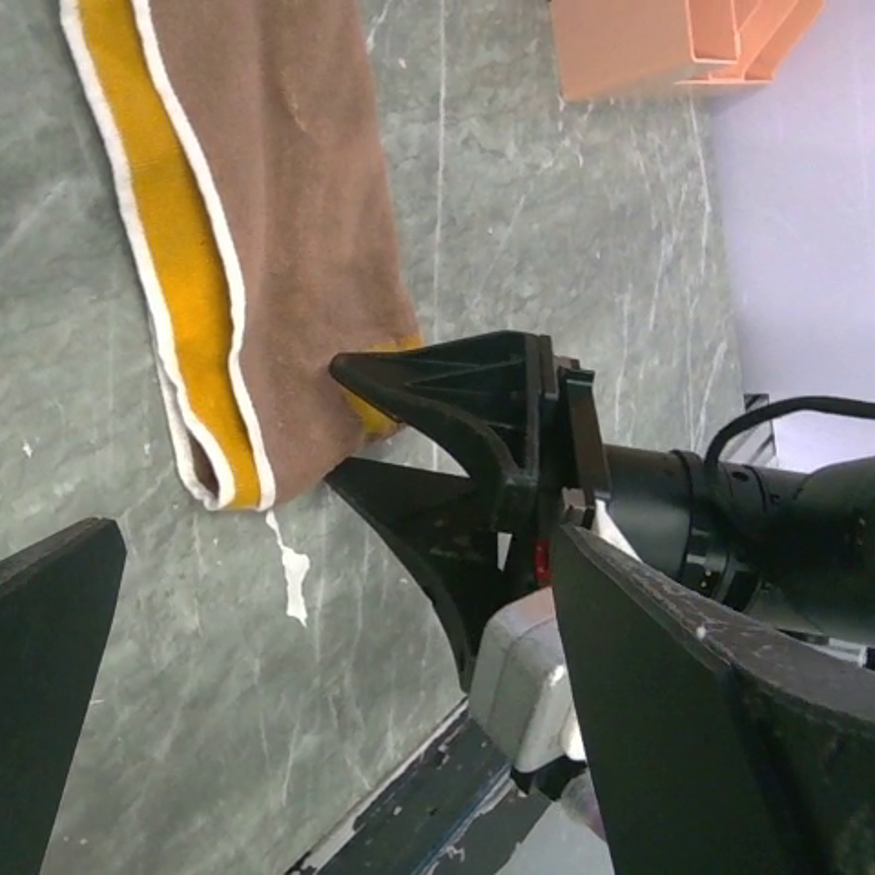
The brown towel seen at x=223, y=81 is located 226 millimeters from the end effector's fingertips.
